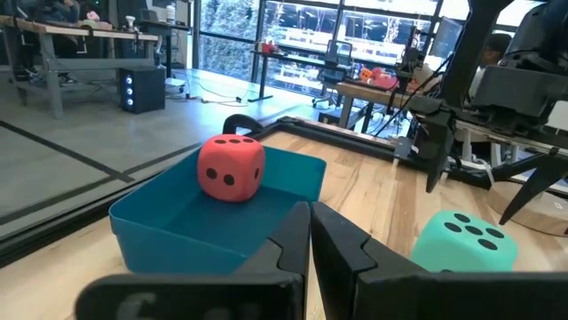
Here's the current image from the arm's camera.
**Question:** When the red die at [232, 155] is spotted before the turquoise die at [462, 244] during a straight side-to-side glance across the photo, toward which side, right or left, is the glance moving?
**Answer:** right

**Question:** To switch this shot from landscape to portrait, suppose you rotate it a quarter turn to the right, clockwise. Would the red die at [232, 155] then sit below or above the turquoise die at [462, 244]?
**Answer:** above

**Question:** After rotating the image 180 degrees, would the red die at [232, 155] be shown lower than the turquoise die at [462, 244]?
**Answer:** yes

**Question:** In a Cartesian frame with y pointing up over the image, would subtracting the y of the red die at [232, 155] from the y of the turquoise die at [462, 244] give a negative or positive number?
**Answer:** negative

